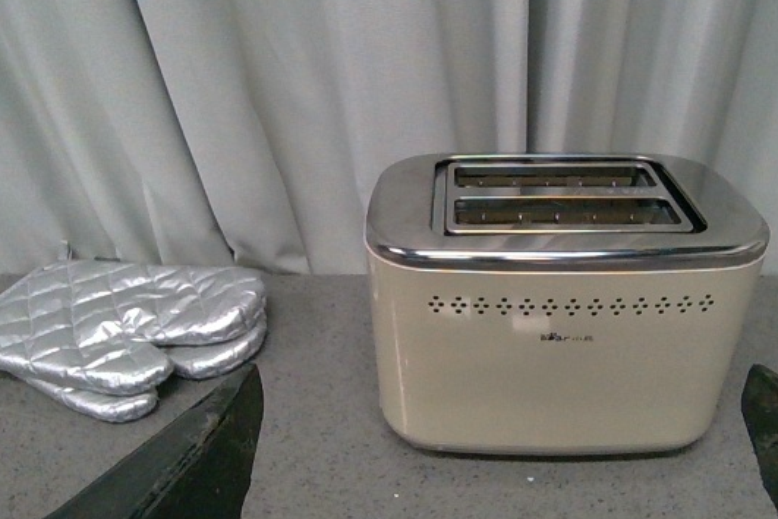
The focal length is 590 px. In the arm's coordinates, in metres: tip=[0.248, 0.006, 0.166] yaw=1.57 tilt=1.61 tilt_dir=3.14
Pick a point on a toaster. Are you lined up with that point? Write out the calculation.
Toaster: pixel (561, 296)
Spot straight below the gripper: below the image
Error right in the image ≈ 0.056 m
Error up in the image ≈ 0.206 m
Image right, in the arm's axes = (cos(yaw), sin(yaw)) = (cos(1.57), sin(1.57)) = (0.001, 1.000)
Image up, in the arm's axes = (-sin(yaw), cos(yaw)) = (-1.000, 0.001)
Move = error right · image right + error up · image up = 0.056 · (0.001, 1.000) + 0.206 · (-1.000, 0.001) = (-0.206, 0.056) m
New position = tip + move = (0.248, 0.006) + (-0.206, 0.056) = (0.042, 0.062) m
Distance to move = √((-0.206)² + 0.056²) = 0.213 m
Lined up (within 0.02 m)? 0.213 ≥ 0.02, so no
